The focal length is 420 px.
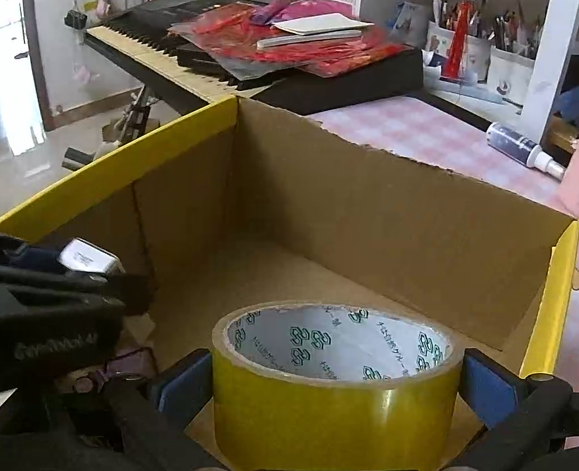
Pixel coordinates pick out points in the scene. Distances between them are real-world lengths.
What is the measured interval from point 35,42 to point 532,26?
241.3cm

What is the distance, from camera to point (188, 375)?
0.361ft

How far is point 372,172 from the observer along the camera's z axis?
25.6 cm

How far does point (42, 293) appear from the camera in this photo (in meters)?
0.103

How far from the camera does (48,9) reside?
1.857 m

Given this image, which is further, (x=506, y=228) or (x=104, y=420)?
(x=506, y=228)

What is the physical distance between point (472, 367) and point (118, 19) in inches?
50.77

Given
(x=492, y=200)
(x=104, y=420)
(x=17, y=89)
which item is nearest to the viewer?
(x=104, y=420)

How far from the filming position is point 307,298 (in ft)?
0.996

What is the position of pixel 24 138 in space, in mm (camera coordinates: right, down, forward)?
(-1657, -610, 2217)

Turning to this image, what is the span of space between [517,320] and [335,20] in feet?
2.089

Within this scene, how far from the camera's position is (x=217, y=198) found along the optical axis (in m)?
0.319

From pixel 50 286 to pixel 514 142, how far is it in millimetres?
528

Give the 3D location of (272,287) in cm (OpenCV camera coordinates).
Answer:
(-1.2, 3.8, 31.1)

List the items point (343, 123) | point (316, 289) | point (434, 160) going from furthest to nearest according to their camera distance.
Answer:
point (343, 123) → point (434, 160) → point (316, 289)

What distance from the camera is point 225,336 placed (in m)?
0.128

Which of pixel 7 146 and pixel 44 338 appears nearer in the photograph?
pixel 44 338

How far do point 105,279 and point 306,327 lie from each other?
82 millimetres

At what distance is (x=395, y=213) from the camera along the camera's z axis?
25.9 centimetres

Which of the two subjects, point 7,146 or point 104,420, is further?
point 7,146

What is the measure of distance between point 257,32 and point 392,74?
9.56 inches

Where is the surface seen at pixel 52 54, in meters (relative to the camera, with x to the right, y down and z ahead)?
(-1.392, -1.045, 2.022)

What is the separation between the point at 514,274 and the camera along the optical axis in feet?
0.737
